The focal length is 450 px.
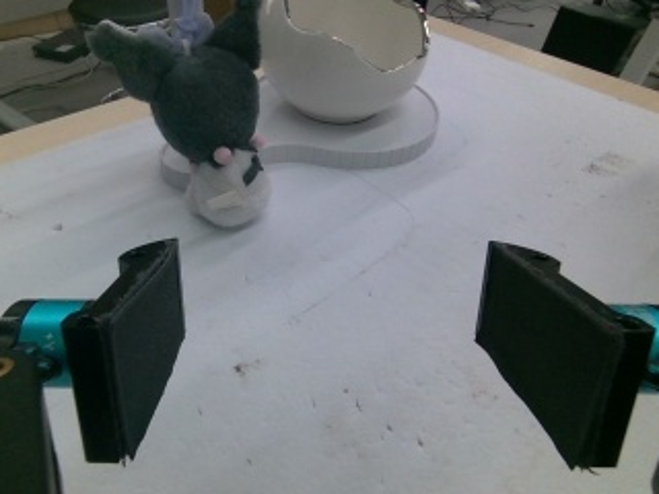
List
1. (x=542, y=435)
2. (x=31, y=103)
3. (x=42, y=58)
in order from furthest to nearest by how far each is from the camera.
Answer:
(x=42, y=58), (x=31, y=103), (x=542, y=435)

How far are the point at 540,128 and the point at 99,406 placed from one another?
44.4 centimetres

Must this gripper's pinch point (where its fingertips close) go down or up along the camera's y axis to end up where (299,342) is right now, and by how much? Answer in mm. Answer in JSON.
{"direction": "down", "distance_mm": 42}

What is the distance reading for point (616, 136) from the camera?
428 mm

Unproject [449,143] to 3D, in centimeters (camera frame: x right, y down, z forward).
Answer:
(10.1, -8.8, 38.9)

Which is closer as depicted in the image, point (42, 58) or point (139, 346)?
point (139, 346)

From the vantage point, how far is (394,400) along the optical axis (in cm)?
21.3

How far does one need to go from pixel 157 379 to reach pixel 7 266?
21.7 cm

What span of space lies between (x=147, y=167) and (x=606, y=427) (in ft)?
1.035

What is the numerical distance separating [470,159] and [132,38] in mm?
267

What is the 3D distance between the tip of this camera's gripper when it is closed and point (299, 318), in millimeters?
130

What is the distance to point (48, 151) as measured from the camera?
32.1 centimetres

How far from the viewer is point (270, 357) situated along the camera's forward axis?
0.221m

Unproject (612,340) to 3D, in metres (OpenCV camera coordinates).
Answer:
(0.042, 0.014, 0.071)

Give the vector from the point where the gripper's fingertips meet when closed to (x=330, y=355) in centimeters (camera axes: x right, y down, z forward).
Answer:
(0.1, 4.7, 11.2)

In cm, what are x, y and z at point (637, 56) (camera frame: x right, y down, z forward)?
(109.8, -68.4, 170.1)

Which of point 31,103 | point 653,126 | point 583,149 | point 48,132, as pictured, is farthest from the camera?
point 31,103

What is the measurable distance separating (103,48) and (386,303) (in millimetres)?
198

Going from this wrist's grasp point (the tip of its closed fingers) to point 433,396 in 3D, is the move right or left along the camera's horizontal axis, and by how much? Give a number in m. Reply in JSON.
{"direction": "right", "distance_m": 0.050}

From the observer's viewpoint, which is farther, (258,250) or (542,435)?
(258,250)

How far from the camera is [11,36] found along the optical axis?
1923mm

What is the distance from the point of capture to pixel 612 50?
1.785 meters

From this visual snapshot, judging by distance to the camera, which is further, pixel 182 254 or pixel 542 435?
pixel 182 254

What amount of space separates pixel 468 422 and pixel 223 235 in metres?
0.171

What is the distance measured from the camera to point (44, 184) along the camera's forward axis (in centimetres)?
29.4

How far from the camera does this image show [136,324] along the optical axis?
0.246 feet

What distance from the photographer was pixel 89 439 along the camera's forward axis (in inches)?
2.71
